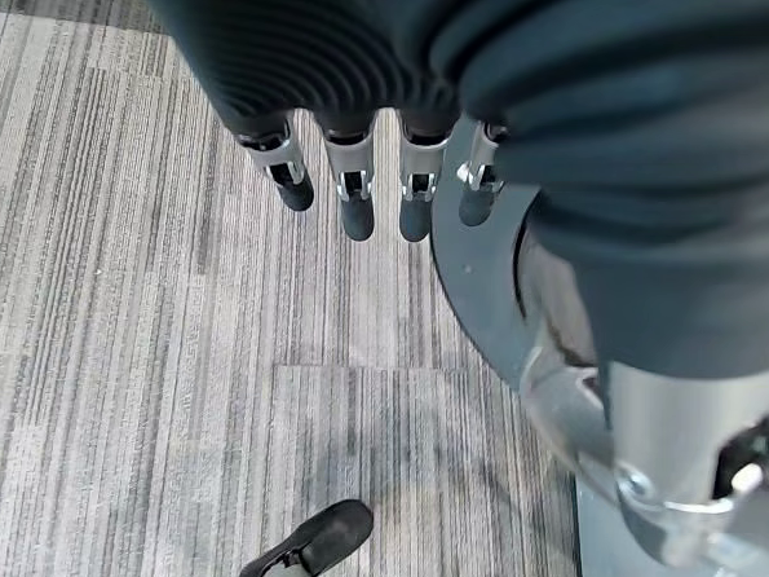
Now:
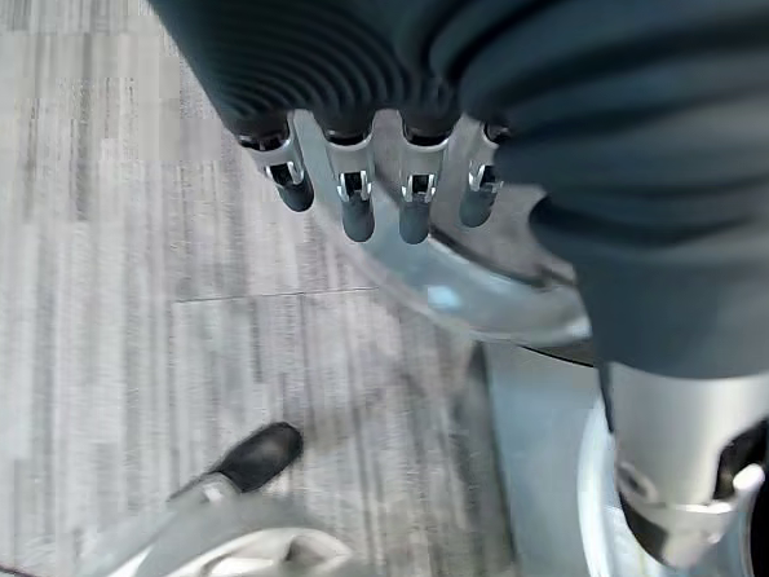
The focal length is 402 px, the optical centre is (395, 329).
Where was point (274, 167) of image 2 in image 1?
on the gripper
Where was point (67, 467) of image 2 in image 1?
[159, 523]
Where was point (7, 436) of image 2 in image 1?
[103, 485]
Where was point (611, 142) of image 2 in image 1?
on the gripper
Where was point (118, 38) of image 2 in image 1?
hidden
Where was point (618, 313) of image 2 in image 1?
on the gripper
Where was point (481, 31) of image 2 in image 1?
on the gripper
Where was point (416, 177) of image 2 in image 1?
on the gripper
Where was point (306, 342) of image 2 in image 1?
[398, 418]
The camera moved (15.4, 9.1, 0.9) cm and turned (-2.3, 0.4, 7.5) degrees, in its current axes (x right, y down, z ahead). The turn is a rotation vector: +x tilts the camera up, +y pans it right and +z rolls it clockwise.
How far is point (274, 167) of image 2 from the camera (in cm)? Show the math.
Same point in image 1: it moves with the camera, so can't triangulate
Depth by eye ≈ 14.0 cm
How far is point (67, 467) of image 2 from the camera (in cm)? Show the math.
Same point in image 1: (159, 523)
Lens distortion: small
Without the rotation = (159, 523) rotated by (2.3, -0.4, -7.5) degrees = (186, 533)
Shift in x = 186 − 67 = 119 px
Pixels from centre = 186 − 395 = -209 px
Depth = (focal length × move right − pixels from centre × move ahead) ÷ shift = (402 × 15.4 − (-209) × 0.9) ÷ 119 = (6190.8 − (-188.1)) ÷ 119 = 6378.9 ÷ 119 = 53.6 cm
